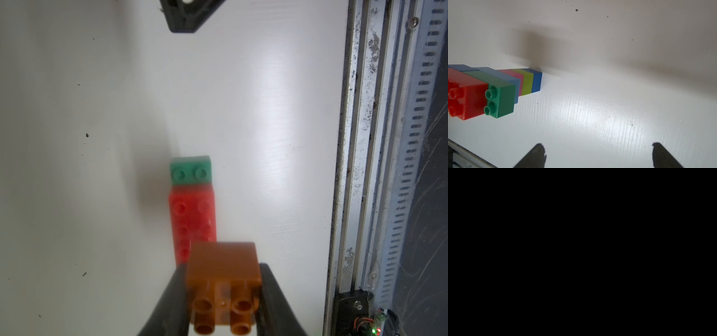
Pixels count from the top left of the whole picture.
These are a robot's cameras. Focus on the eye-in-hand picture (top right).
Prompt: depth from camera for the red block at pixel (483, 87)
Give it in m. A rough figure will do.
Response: Looks like 0.15 meters.

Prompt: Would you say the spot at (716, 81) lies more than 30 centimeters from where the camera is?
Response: nope

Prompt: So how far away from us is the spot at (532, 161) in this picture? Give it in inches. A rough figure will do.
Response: I'd say 3 inches.

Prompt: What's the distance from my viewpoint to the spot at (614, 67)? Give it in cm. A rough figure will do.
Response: The camera is 19 centimeters from the spot at (614, 67).

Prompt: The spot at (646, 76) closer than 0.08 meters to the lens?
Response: nope

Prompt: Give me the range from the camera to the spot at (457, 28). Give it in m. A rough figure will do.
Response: I'd estimate 0.31 meters.

